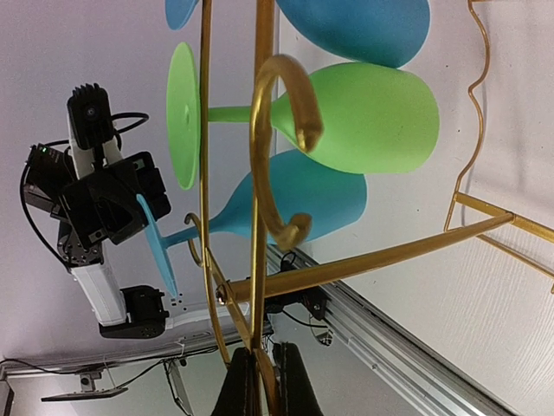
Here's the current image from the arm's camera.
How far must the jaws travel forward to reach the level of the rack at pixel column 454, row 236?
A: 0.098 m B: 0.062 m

A

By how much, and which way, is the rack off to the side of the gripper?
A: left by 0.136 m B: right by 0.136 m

B

